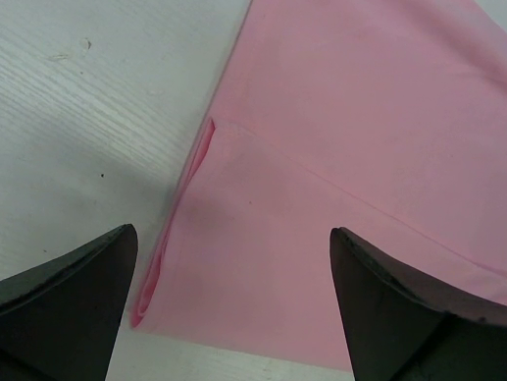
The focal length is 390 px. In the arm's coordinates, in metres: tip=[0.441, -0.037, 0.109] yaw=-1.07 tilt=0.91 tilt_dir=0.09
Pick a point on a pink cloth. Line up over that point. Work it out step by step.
Pink cloth: at (379, 111)
Going straight down, the gripper lands at: (170, 207)
Gap right in the image ≈ 0.160 m
Gap up in the image ≈ 0.067 m
Image right, in the arm's axes = (cos(yaw), sin(yaw)) = (cos(-1.07), sin(-1.07)) = (0.480, -0.877)
Image up, in the arm's axes = (-sin(yaw), cos(yaw)) = (0.877, 0.480)
Move = gap right × image right + gap up × image up = 0.160 × (0.480, -0.877) + 0.067 × (0.877, 0.480) = (0.136, -0.108) m
Target = tip + move = (0.441, -0.037) + (0.136, -0.108) = (0.577, -0.145) m
Distance to move = √(0.136² + (-0.108)²) = 0.174 m
Lined up before the move (within 0.02 m)? 0.174 ≥ 0.02, so no
